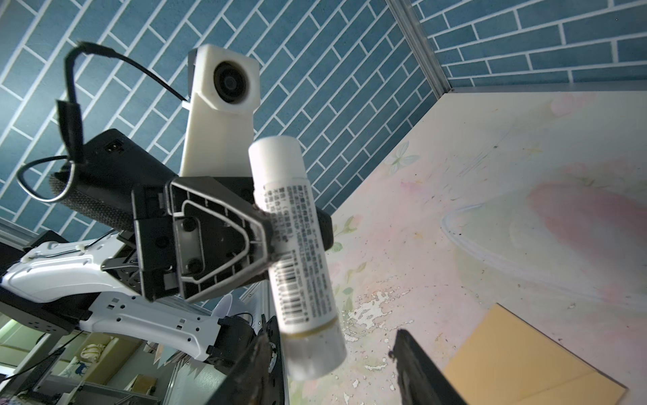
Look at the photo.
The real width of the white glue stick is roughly 2.1 centimetres.
